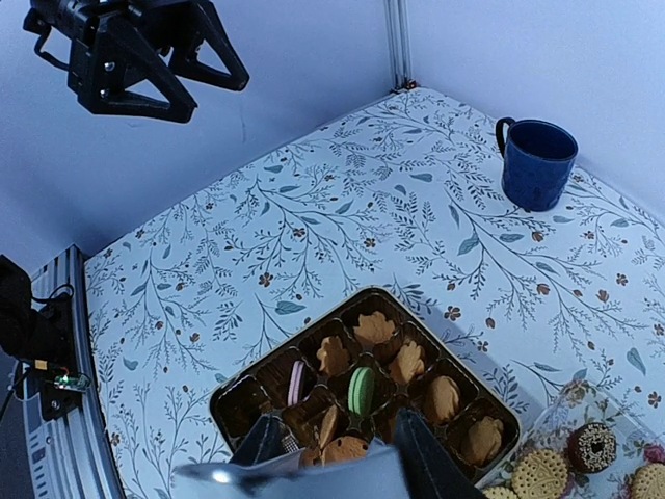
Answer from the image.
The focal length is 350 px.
If you spun the picture half a turn, which of the brown cookie at <372, 330> or the golden cookie at <541, 473> would sit lower in the frame?
[a] the brown cookie
[b] the golden cookie
=> a
Sweeping the brown cookie at <372, 330> away from the golden cookie at <541, 473> means moving it which way in the image, left or right?
[a] left
[b] right
=> a
